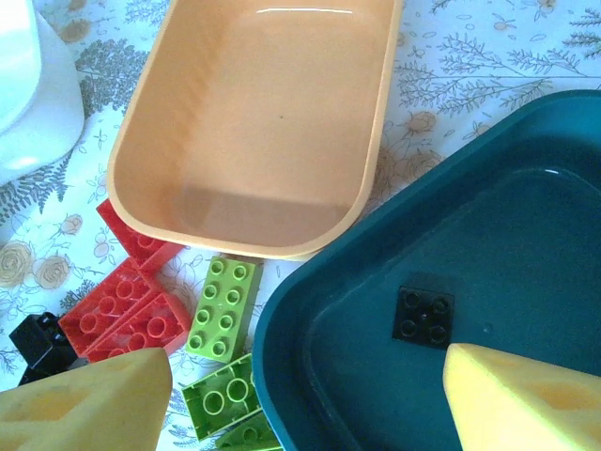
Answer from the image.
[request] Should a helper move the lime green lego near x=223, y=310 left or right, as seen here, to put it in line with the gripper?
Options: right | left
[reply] right
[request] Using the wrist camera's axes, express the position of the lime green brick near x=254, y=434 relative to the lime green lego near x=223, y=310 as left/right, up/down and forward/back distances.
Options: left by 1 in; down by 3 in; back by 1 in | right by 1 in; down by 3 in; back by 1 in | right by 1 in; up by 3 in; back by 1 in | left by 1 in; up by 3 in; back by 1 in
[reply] right by 1 in; down by 3 in; back by 1 in
